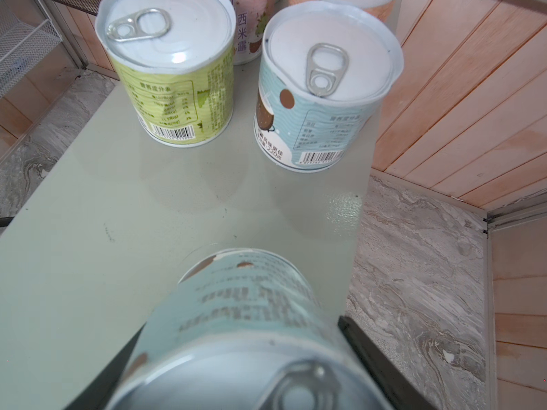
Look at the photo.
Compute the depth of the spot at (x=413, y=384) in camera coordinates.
The range from the camera to the spot at (x=413, y=384) is 18.3in.

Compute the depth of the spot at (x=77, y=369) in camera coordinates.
The range from the camera to the spot at (x=77, y=369) is 4.2in.

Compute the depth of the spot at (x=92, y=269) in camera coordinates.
The range from the camera to the spot at (x=92, y=269) is 4.8in.

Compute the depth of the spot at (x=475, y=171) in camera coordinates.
The range from the camera to the spot at (x=475, y=171) is 22.6in.

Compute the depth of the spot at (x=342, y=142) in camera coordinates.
The range from the camera to the spot at (x=342, y=142) is 5.9in.

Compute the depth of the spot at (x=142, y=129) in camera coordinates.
The range from the camera to the spot at (x=142, y=129) is 6.3in.

